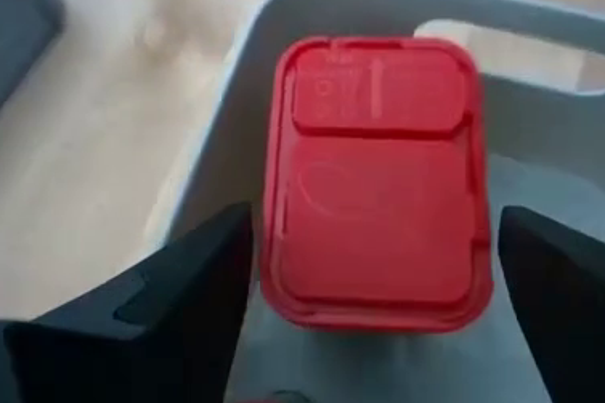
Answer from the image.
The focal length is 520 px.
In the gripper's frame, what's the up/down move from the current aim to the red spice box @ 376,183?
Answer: Up by 0.010 m
